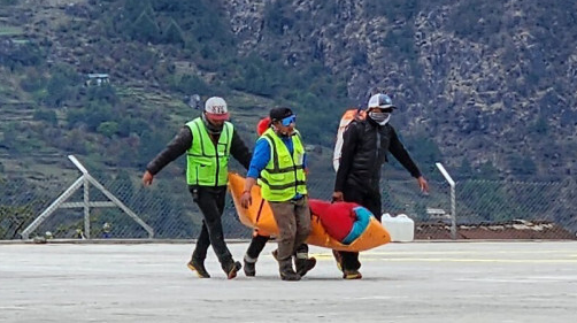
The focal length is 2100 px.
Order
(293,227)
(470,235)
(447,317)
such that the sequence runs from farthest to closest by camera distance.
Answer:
(470,235) → (293,227) → (447,317)

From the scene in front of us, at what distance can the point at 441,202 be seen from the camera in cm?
3613

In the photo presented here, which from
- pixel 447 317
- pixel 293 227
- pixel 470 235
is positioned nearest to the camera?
pixel 447 317

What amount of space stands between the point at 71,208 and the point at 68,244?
368 centimetres

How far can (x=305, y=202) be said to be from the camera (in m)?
18.9

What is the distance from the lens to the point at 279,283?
1798 cm

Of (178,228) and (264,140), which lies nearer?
(264,140)

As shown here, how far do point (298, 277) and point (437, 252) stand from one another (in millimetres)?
7918

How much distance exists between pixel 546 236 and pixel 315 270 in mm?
16774

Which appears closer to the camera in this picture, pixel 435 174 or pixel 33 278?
pixel 33 278

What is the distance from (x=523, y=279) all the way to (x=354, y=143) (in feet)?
7.76

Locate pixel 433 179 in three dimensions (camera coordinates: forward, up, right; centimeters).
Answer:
(3694, -32, 255)

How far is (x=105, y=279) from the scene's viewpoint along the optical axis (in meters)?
18.6

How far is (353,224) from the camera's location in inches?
737

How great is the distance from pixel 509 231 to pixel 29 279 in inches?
774

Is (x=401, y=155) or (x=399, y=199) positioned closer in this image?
(x=401, y=155)

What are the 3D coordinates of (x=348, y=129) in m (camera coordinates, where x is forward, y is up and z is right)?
(19.36, 0.30, 0.56)

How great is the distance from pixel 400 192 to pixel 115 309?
78.9 ft

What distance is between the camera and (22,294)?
636 inches

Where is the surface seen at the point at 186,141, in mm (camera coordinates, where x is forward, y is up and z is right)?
(19328, 180, -935)

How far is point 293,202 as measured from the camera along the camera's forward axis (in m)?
18.8

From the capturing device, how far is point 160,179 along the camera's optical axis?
3785 cm

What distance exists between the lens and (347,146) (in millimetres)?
19233
